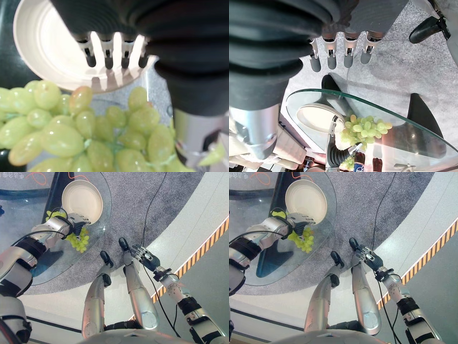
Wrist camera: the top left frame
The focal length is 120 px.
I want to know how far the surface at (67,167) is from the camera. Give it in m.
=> 0.099 m
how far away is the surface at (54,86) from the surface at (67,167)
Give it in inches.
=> 3.3 in
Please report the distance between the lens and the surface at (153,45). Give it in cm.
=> 6.4 cm
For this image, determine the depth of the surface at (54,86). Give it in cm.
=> 13.4 cm
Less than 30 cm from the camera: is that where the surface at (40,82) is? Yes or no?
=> Yes
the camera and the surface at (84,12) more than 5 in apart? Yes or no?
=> No
